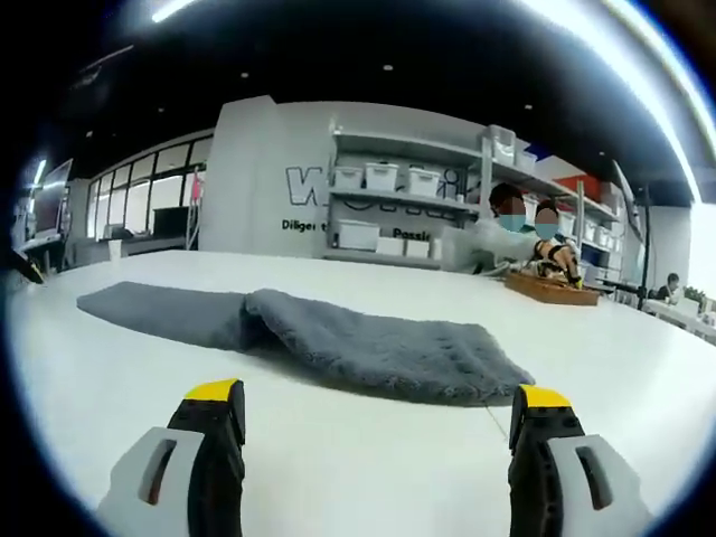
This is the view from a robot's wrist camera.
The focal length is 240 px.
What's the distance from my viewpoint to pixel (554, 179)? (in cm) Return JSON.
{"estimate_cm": 258.7}
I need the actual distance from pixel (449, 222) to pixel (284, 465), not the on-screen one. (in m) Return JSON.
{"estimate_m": 2.828}
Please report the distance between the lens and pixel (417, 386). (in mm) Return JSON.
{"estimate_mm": 176}
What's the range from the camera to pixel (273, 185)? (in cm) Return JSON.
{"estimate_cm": 246.9}
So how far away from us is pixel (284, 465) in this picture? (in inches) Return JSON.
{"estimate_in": 3.7}
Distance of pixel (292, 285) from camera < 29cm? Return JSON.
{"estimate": false}
